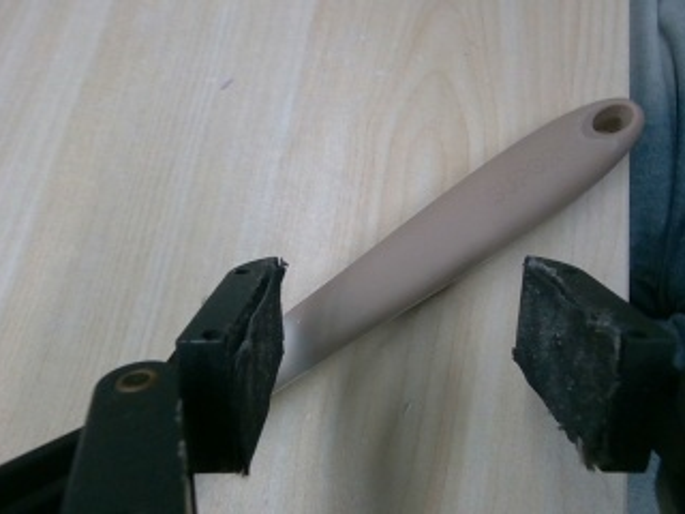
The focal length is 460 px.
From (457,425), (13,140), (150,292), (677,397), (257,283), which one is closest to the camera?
(677,397)

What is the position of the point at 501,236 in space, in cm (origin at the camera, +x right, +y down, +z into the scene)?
(4.2, -0.5, 12.1)

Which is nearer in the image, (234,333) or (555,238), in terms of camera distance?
(234,333)

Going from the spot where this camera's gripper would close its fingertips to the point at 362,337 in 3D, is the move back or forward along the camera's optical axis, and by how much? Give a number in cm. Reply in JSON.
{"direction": "forward", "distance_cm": 2.1}

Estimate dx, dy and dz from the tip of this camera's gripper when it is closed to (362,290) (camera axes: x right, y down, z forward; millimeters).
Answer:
(-10, 2, 10)

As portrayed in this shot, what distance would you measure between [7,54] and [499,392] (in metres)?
0.22

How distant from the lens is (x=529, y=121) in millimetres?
146

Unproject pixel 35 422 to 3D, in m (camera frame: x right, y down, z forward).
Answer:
(-0.089, 0.048, 0.137)

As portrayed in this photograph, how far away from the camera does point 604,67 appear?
0.15 meters

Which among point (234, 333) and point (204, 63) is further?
point (204, 63)

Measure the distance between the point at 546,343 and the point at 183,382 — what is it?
6.4cm

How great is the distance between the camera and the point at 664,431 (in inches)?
2.64

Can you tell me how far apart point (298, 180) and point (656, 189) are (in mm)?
159

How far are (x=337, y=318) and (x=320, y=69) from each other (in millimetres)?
92

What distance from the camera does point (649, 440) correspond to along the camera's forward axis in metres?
0.07

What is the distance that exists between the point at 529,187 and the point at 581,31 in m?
0.07

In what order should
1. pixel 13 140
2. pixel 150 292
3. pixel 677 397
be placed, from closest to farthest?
pixel 677 397, pixel 150 292, pixel 13 140

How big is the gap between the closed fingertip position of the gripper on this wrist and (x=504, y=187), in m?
0.04

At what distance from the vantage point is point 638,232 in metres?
0.21

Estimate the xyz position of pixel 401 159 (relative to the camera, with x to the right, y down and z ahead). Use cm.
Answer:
(1.9, -3.1, 14.8)

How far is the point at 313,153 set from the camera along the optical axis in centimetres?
15.3

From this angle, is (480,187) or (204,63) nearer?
(480,187)

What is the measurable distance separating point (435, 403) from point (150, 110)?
138 millimetres

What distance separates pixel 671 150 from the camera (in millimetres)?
192

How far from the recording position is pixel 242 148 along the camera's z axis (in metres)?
0.16

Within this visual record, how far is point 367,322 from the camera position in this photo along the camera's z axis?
121mm

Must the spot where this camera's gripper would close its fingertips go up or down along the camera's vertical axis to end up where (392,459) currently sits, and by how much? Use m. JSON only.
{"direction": "down", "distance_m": 0.047}
